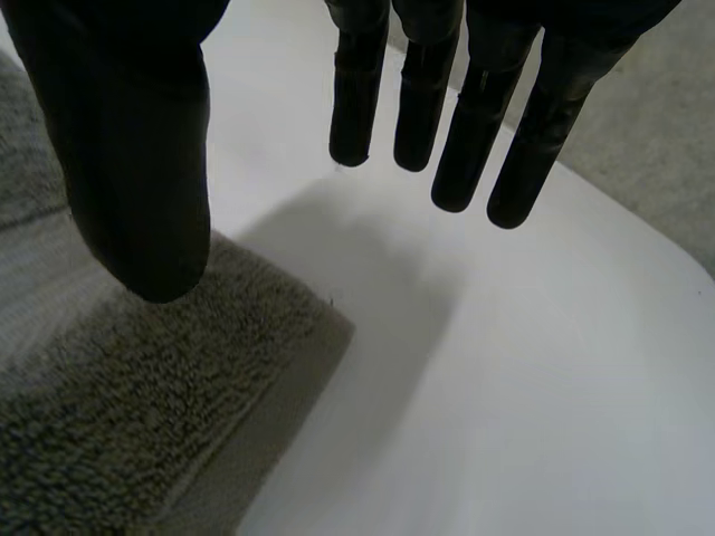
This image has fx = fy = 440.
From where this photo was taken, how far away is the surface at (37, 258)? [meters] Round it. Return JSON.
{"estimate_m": 0.13}
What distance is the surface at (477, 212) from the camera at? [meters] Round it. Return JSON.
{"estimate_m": 0.30}
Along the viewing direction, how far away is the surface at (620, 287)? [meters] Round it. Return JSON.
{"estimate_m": 0.32}
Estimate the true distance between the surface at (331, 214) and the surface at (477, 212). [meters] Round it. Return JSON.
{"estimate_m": 0.12}
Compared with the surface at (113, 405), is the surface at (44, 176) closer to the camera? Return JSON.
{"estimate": false}
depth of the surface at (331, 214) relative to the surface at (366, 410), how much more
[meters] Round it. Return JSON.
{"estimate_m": 0.08}
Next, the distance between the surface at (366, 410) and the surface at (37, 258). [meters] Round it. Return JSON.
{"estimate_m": 0.11}
